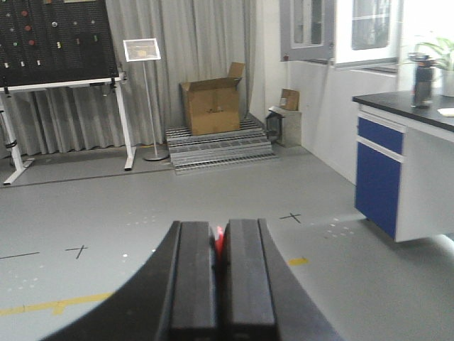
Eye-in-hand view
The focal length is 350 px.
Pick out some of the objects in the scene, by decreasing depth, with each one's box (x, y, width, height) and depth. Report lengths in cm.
gray curtain: [3, 0, 253, 155]; 371.6 cm
cardboard box: [279, 89, 20, 22]; 346.5 cm
cardboard box: [181, 63, 64, 72]; 332.8 cm
metal slatted platform: [166, 119, 111, 55]; 317.3 cm
white sign stand: [123, 38, 46, 123]; 313.3 cm
green potted plant: [416, 37, 38, 60]; 165.6 cm
blue and white cabinet: [355, 93, 99, 149]; 164.3 cm
black bottle: [411, 55, 22, 53]; 154.9 cm

